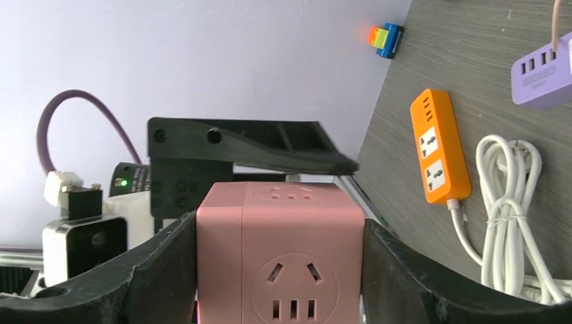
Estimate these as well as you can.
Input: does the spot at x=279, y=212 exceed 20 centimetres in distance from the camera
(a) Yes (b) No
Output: b
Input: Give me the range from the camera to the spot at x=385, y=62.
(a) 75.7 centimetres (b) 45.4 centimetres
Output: a
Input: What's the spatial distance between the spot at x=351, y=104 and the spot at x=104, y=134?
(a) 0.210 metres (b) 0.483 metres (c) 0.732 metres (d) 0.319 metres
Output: b
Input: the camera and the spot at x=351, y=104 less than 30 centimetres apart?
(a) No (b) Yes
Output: a
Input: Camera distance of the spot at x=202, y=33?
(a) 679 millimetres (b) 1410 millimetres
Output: a
